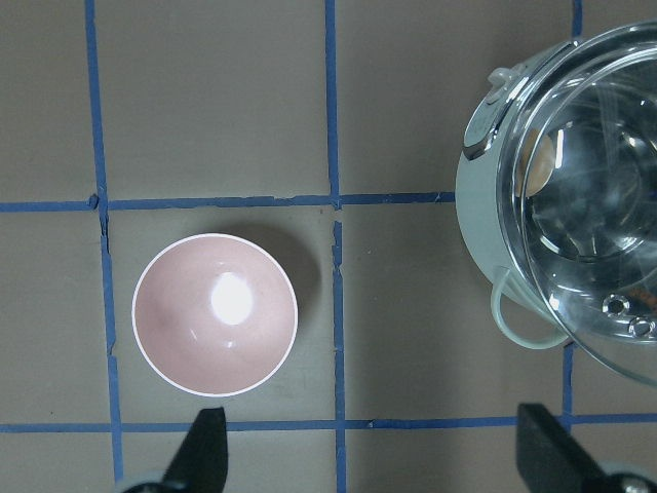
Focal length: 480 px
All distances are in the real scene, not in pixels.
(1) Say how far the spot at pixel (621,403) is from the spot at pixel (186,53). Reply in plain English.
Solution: They're about 576 mm apart.
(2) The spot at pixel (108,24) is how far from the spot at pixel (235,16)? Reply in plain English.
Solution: Just about 127 mm.
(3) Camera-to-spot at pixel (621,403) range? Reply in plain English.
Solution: Approximately 501 mm.
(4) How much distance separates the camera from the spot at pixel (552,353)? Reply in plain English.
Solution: Roughly 497 mm.
